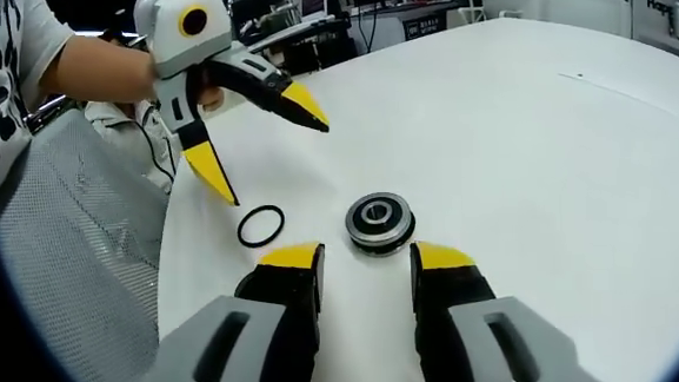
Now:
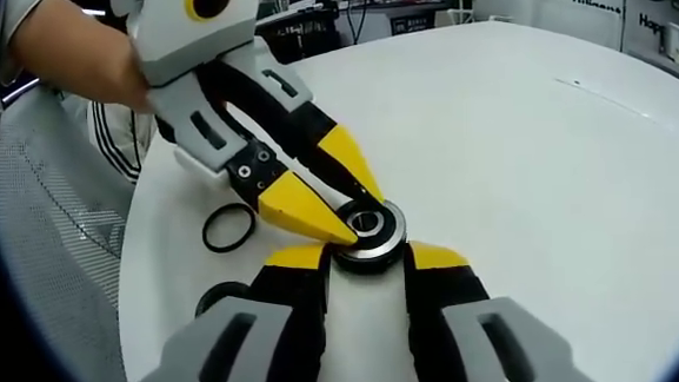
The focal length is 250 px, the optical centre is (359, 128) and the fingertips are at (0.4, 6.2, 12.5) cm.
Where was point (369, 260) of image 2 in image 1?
[379, 244]
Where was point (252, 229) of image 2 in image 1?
[282, 226]
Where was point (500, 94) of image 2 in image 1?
[503, 95]
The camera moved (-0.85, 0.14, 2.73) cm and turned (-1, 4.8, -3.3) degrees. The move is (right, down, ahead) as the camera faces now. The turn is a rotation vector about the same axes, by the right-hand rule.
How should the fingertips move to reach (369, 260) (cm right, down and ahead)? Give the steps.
In image 1: (379, 244)
Lens distortion: too large to triangulate
Estimated depth ~ 10.7 cm
Right of the camera ~ 0.5 cm
Down from the camera ~ 6.3 cm
From the fingertips = (right, down, depth) - fingertips = (0.5, 6.3, 10.7) - (0.4, 6.2, 12.5) = (0.1, 0.1, -1.8) cm
Between the fingers? yes
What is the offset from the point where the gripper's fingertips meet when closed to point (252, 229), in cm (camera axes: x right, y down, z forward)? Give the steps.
In image 1: (282, 226)
Lens distortion: too large to triangulate
Estimated depth ~ 14.6 cm
Right of the camera ~ -7.1 cm
Down from the camera ~ 6.7 cm
From the fingertips = (right, down, depth) - fingertips = (-7.1, 6.7, 14.6) - (0.4, 6.2, 12.5) = (-7.5, 0.5, 2.1) cm
Between the fingers? no
